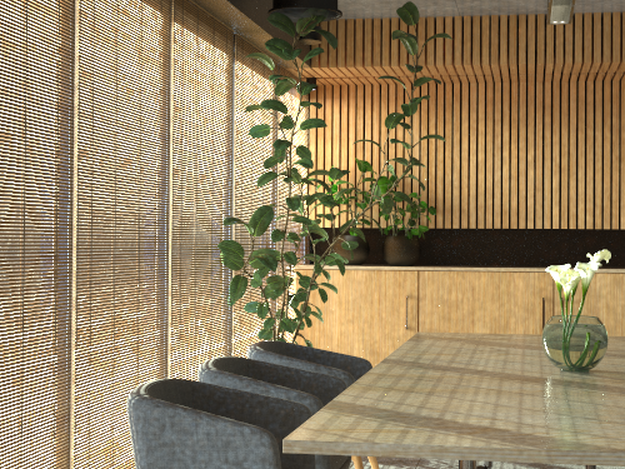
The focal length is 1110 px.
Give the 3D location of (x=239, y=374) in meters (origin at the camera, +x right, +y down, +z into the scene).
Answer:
(-0.36, 0.68, 5.45)

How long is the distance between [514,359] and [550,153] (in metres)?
5.58

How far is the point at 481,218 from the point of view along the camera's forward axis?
35.4ft

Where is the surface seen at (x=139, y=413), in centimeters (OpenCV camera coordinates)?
(-63, 66, 409)

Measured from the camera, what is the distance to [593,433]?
3.32 m

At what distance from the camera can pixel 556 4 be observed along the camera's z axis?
6377 mm

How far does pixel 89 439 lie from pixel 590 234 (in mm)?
6490

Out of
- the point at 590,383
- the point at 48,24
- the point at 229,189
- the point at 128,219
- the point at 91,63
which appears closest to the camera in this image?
the point at 590,383

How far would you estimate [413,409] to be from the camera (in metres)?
3.79

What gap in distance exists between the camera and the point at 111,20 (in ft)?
19.4

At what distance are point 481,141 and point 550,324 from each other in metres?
6.04

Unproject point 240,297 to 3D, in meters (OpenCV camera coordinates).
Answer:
(-0.51, 0.45, 7.97)

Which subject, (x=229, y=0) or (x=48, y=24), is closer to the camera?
(x=48, y=24)

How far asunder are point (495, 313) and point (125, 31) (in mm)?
5180

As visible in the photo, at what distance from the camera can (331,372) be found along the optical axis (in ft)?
18.8

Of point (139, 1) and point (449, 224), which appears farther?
point (449, 224)

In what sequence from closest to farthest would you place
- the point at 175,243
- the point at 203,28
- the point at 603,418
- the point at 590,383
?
the point at 603,418, the point at 590,383, the point at 175,243, the point at 203,28

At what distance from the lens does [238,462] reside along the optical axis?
3.99 meters

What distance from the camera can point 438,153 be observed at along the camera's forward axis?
10870mm

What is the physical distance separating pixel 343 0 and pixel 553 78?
8.65ft

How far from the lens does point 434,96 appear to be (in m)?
10.9

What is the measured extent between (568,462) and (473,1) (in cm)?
662

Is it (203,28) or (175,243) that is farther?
(203,28)
